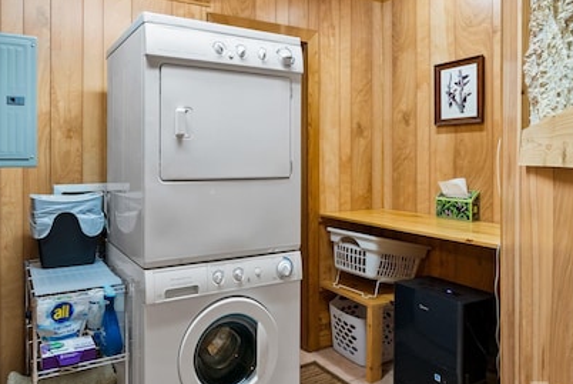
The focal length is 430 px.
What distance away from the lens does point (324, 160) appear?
3.02m

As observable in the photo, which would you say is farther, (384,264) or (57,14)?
(384,264)

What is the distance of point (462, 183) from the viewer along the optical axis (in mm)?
2806

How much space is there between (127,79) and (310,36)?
1.56 meters

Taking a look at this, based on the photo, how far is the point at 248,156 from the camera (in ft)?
5.72

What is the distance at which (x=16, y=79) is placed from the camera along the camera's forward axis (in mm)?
1863

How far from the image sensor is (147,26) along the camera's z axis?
1.47 meters

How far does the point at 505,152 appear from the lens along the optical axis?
156cm

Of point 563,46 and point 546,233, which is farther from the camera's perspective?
point 546,233

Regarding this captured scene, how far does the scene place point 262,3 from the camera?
266 centimetres

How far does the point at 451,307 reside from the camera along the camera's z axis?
223 cm

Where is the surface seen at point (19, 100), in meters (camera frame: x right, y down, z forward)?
(-1.30, -0.44, 1.89)

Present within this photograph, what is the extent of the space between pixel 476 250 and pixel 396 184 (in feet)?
2.28

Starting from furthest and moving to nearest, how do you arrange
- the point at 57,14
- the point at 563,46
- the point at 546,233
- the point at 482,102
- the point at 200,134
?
1. the point at 482,102
2. the point at 57,14
3. the point at 200,134
4. the point at 546,233
5. the point at 563,46

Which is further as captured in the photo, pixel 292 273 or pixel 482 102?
pixel 482 102

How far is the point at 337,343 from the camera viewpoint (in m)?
3.04

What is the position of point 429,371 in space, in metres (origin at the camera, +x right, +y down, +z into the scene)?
(0.69, 0.89, 2.35)

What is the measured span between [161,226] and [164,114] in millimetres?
413

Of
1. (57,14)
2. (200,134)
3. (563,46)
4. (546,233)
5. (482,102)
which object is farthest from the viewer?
(482,102)

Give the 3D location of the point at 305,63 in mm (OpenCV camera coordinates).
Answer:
(120, -870, 2889)

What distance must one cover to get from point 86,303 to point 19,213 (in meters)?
0.70

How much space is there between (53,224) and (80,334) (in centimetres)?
52

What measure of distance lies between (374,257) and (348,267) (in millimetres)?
231
